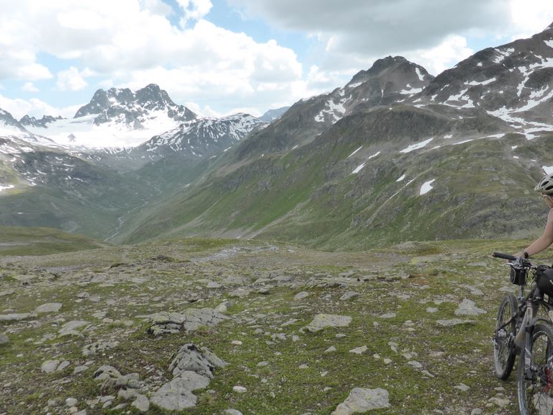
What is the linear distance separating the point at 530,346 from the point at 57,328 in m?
15.3

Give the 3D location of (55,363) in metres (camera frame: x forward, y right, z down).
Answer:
(10.75, -6.14, 4.34)

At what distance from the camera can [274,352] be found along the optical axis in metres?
11.0

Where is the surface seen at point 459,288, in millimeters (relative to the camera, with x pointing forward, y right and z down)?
(17990, 8607, 3839)

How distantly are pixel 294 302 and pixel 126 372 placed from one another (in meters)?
8.32

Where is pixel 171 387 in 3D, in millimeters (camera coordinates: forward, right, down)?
(8480, -2300, 3977)

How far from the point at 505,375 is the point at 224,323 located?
29.1 feet

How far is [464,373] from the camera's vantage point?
29.7 feet

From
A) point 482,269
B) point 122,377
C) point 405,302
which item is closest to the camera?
point 122,377

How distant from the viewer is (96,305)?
18.2 metres

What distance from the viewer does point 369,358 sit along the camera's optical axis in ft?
33.4

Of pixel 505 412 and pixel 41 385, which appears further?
pixel 41 385

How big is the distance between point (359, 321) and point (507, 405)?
600cm

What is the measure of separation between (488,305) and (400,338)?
5.98m

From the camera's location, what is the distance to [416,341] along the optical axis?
1131 cm

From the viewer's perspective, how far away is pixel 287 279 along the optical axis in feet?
77.2

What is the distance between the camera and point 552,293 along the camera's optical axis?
7395 millimetres

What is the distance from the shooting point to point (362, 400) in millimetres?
8080

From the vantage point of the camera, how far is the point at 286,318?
46.9ft

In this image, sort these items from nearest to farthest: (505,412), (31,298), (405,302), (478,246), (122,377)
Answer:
1. (505,412)
2. (122,377)
3. (405,302)
4. (31,298)
5. (478,246)

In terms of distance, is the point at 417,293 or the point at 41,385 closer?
the point at 41,385

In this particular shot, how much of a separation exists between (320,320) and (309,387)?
4.58 metres

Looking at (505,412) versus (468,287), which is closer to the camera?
(505,412)
